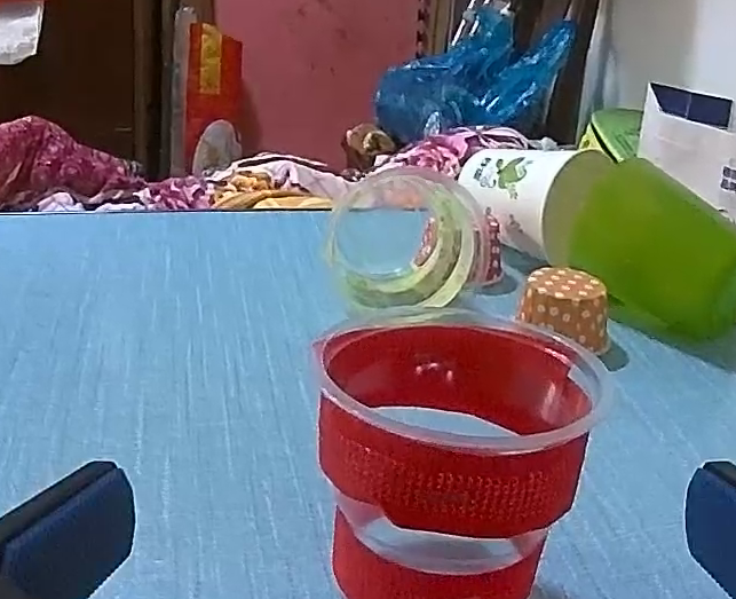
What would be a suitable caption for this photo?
Assorted cups on a blue surface
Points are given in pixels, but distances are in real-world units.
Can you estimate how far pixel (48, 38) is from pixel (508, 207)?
It comes to 2092 mm.
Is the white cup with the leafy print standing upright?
No, it is lying on its side.
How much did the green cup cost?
Can't tell from the photo.
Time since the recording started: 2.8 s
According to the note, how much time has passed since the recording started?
2.8 s
